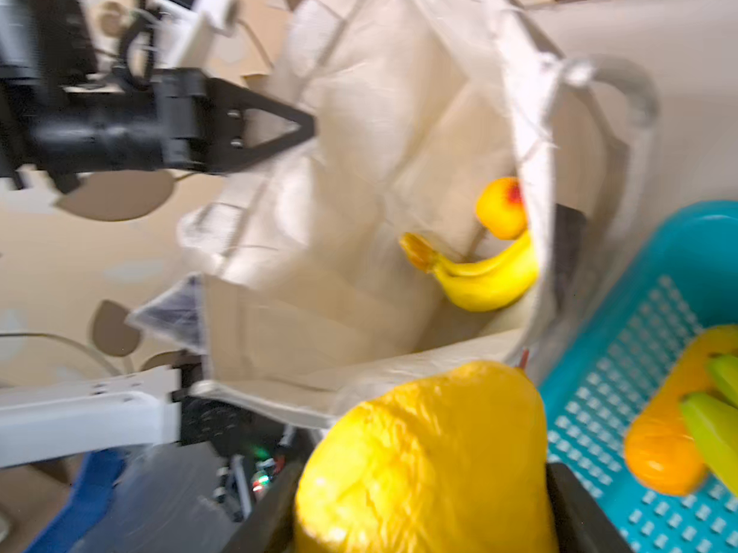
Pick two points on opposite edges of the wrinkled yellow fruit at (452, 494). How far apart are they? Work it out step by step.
Actual span ≈ 4.8 cm
Edges: (296, 494), (547, 494)
Span in the image = 547 − 296 = 251 px
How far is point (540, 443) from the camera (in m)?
0.085
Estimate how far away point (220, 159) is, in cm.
32.4
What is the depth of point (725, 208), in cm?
24.1
